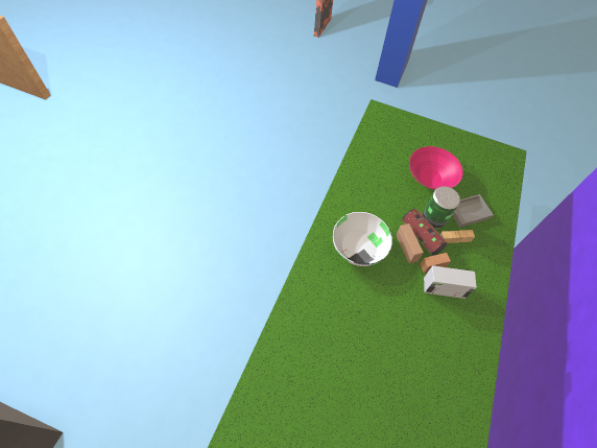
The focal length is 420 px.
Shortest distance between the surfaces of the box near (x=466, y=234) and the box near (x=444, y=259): 49 millimeters
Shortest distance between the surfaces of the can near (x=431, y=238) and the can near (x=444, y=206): 12 millimeters
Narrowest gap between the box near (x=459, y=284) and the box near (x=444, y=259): 13 millimeters
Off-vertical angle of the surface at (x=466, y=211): 89 deg
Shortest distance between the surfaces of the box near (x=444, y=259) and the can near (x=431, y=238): 9 millimeters
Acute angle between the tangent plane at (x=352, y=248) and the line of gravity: 90 deg
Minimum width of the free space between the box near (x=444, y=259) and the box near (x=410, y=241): 10 millimeters
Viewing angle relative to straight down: 30 deg
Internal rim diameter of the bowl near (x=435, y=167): 162 millimeters
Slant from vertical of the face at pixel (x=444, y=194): 90 deg
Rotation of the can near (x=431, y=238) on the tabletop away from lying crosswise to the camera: 57 deg
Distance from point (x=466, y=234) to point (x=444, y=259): 118 millimeters
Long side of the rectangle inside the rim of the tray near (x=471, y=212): 99 millimeters
